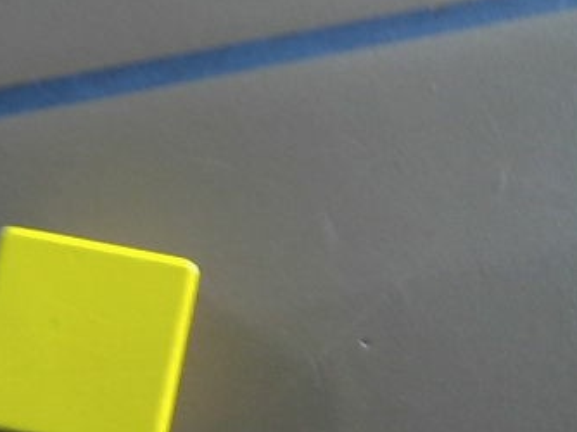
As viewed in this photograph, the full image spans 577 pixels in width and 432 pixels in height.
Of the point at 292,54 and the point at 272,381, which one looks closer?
the point at 272,381

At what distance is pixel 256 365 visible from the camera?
0.785 ft

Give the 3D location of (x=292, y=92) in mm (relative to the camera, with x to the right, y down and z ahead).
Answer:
(1, -39, 258)

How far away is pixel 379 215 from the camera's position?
25.4 cm

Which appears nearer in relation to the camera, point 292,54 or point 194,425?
point 194,425

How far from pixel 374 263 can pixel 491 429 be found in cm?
6.0

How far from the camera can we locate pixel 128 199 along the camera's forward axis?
24.4 centimetres

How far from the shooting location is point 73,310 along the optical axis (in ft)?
0.613

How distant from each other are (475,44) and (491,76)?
0.039 ft

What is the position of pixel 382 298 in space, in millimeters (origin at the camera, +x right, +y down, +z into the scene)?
(28, 25, 249)

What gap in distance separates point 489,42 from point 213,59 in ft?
0.290

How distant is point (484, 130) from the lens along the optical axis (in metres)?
0.264

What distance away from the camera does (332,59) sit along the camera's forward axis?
0.262 meters

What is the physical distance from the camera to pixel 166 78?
0.831 ft

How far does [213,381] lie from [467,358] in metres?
0.077

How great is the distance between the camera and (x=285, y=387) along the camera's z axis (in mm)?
239

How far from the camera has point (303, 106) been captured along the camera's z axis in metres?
0.258

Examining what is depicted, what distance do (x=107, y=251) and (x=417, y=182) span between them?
10.8cm

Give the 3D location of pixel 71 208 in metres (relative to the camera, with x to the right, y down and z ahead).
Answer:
(-0.066, -0.003, 0.241)

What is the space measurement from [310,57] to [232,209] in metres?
0.055
